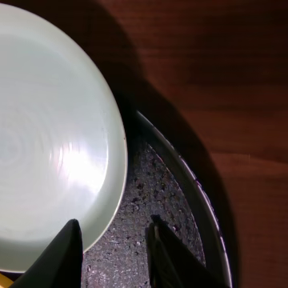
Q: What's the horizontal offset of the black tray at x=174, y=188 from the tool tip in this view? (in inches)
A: It comes to 1.9 in to the right.
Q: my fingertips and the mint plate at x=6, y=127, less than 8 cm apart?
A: no
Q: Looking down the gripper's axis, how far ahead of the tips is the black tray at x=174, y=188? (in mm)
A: I'd say 84 mm.
